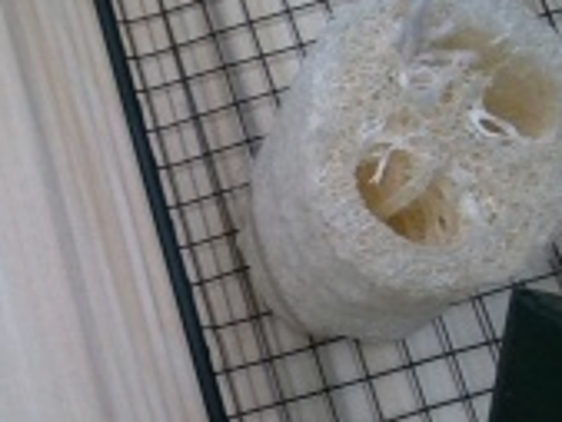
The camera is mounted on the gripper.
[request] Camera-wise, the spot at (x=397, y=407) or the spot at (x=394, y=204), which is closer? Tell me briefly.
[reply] The spot at (x=394, y=204) is closer to the camera.
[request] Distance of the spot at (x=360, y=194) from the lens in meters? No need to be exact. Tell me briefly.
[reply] Maybe 0.15 m.
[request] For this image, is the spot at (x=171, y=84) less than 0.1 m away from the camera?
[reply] no
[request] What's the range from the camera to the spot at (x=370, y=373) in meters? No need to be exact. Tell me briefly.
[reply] Roughly 0.21 m.
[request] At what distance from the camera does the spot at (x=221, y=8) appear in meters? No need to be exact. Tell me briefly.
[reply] Depth: 0.24 m.
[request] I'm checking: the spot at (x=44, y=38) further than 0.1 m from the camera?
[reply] yes
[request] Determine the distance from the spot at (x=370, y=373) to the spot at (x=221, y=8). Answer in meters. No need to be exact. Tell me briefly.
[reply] 0.13 m
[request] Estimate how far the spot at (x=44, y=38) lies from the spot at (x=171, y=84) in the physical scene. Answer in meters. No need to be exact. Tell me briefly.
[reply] My estimate is 0.05 m.
